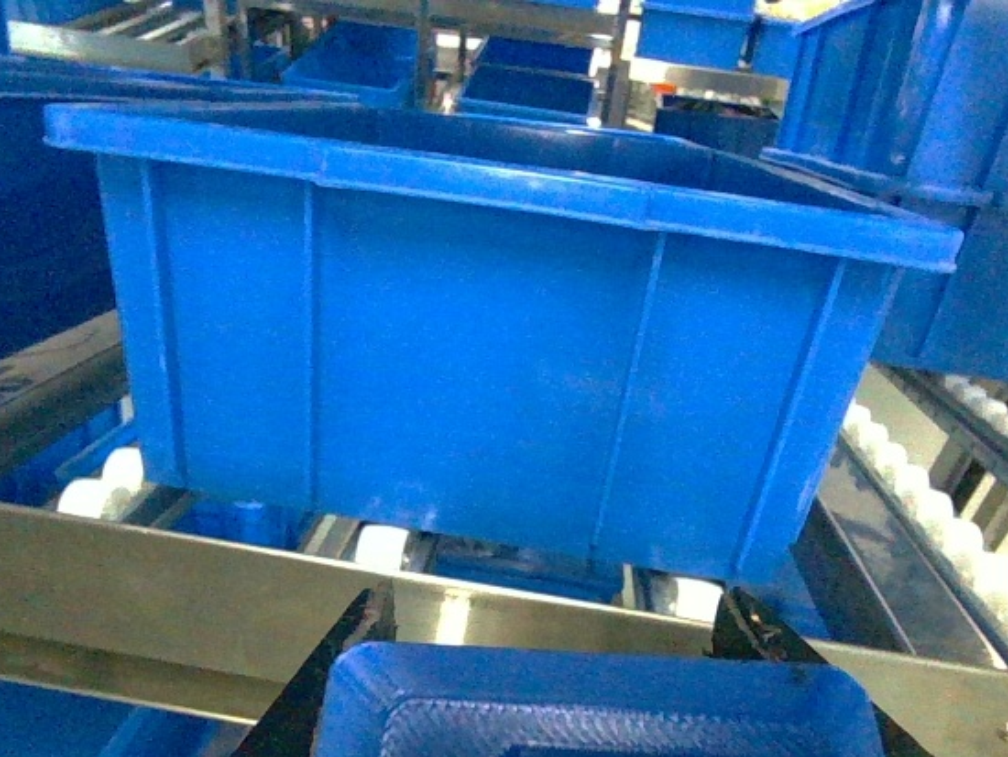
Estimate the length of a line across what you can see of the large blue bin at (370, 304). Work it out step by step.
Real size ≈ 29.9 cm
Edges: (110, 261), (854, 385)
Size in the image = √((854 - 110)² + (385 - 261)²) = 754 px
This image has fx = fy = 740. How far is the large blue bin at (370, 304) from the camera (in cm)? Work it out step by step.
Depth = focal length × real size / size in the image = 740 × 29.9 / 754 = 29.3 cm
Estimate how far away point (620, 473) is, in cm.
31.7
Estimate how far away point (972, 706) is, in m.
0.28
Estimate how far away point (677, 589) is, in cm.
32.7
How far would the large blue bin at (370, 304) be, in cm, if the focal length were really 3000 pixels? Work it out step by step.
Depth = focal length × real size / size in the image = 3000 × 29.9 / 754 = 119.0 cm
